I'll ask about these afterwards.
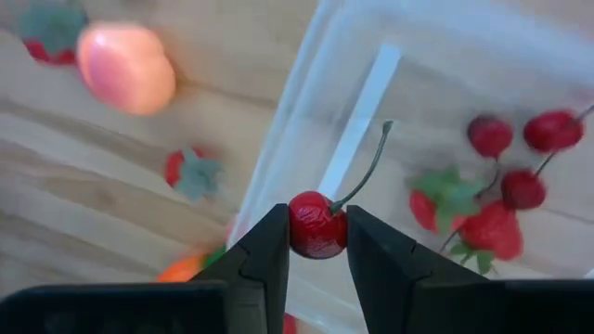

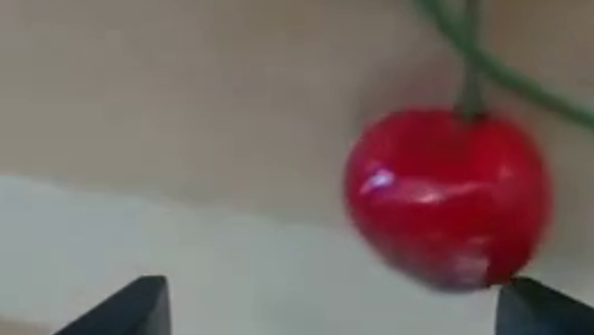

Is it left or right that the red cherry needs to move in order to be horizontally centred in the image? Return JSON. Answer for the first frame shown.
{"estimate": "left"}
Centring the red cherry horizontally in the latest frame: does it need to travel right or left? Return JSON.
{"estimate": "left"}
